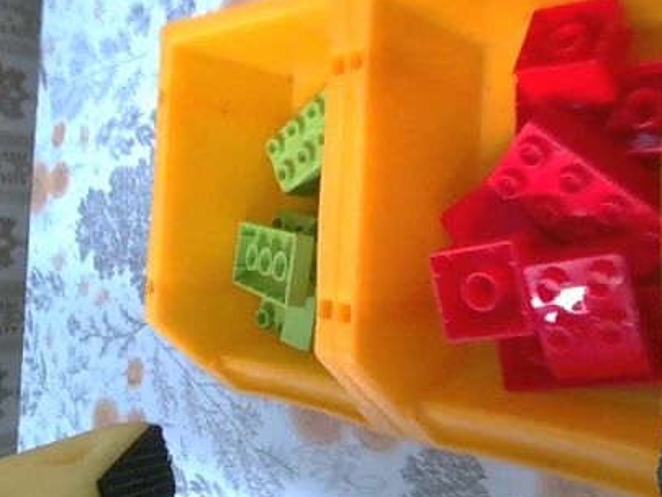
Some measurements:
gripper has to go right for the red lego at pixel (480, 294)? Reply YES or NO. YES
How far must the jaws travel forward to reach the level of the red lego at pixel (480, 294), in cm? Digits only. 11.4
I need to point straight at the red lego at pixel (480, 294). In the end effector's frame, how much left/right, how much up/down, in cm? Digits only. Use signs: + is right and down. [2.4, 4.7]
